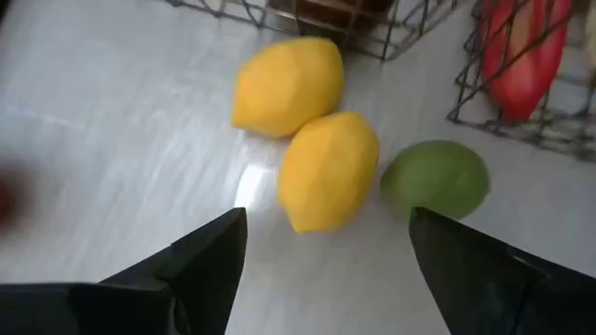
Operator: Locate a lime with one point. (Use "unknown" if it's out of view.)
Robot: [435, 179]
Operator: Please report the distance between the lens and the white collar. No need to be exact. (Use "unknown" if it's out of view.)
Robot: unknown
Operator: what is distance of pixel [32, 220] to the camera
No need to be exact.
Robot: 19 cm.
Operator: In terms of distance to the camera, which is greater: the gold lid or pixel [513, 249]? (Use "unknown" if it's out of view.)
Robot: unknown
